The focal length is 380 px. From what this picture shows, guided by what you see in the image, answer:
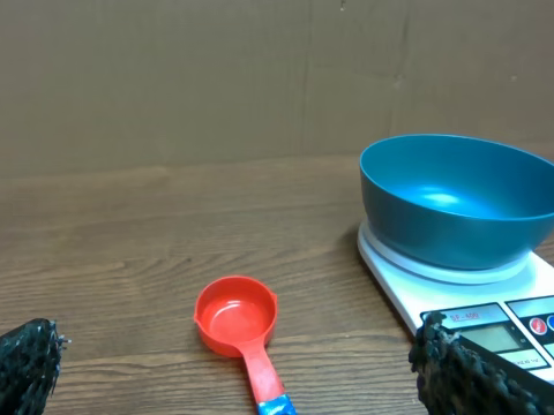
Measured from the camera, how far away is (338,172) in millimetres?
578

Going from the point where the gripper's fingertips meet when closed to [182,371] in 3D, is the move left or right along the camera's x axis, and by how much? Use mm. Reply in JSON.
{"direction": "left", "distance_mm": 60}

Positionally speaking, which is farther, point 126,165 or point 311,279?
point 126,165

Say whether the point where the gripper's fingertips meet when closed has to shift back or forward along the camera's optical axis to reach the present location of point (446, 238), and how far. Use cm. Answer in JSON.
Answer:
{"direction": "forward", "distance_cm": 19.8}

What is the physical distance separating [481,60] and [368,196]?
42.5 centimetres

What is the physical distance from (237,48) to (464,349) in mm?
526

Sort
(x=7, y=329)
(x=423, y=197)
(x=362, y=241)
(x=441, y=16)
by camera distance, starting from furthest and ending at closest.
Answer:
(x=441, y=16)
(x=423, y=197)
(x=362, y=241)
(x=7, y=329)

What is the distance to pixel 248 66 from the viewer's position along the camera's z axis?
0.546 meters

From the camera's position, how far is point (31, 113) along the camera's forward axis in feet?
1.696

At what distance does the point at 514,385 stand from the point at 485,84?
2.216 feet

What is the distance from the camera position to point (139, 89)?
20.89 inches

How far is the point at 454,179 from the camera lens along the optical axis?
1.366 ft

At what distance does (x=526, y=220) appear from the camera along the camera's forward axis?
0.890ft

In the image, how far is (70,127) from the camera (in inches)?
21.19

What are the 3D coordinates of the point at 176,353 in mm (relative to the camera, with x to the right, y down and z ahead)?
(-79, 114, 285)

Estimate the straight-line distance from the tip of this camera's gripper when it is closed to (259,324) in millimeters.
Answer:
217

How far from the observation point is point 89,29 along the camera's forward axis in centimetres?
48.0

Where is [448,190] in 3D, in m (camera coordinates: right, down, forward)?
(0.182, -0.018, 0.419)

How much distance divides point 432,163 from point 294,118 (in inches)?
9.74

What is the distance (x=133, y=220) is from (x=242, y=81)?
0.860 feet

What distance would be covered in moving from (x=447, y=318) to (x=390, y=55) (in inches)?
16.64

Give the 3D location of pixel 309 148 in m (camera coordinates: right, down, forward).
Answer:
(0.053, -0.098, 0.629)

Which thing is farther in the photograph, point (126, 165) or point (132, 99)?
point (126, 165)

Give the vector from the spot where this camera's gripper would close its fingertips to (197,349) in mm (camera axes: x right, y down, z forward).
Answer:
(-52, 78, 195)

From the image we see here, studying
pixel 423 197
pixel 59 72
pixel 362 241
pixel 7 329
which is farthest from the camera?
pixel 59 72

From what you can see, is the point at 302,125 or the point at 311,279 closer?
the point at 311,279

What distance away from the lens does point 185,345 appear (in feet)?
0.959
